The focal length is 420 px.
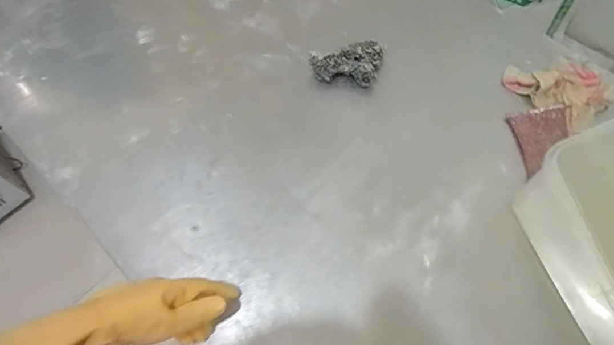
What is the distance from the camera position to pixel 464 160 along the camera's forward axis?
664 millimetres

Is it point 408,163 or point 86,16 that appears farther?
point 86,16

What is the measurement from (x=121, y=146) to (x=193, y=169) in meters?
0.14

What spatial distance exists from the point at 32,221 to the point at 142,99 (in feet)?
3.66

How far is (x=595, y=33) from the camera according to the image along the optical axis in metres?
1.45

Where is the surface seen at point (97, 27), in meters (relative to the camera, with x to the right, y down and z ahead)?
(-0.391, -0.271, 0.788)

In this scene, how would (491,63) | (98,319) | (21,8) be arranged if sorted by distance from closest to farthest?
1. (98,319)
2. (491,63)
3. (21,8)

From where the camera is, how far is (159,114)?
2.344 feet

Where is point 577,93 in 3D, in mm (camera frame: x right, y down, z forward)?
(420, -124, 657)

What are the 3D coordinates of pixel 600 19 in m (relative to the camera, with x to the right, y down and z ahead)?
(0.993, -0.519, 1.430)

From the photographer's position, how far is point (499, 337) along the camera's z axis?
1.755 feet

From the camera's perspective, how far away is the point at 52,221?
155.8 centimetres

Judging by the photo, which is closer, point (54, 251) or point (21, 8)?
point (21, 8)

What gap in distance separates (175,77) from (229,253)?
34.3 cm

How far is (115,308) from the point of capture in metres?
0.43

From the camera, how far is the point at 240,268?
59.2 centimetres

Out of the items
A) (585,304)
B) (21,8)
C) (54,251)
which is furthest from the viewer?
(54,251)

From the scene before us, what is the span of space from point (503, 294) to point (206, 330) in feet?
1.28

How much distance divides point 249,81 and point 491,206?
441 millimetres

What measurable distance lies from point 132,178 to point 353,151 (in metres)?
0.35

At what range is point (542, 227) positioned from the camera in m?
0.52

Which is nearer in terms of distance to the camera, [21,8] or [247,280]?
[247,280]

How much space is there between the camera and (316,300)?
0.57 meters
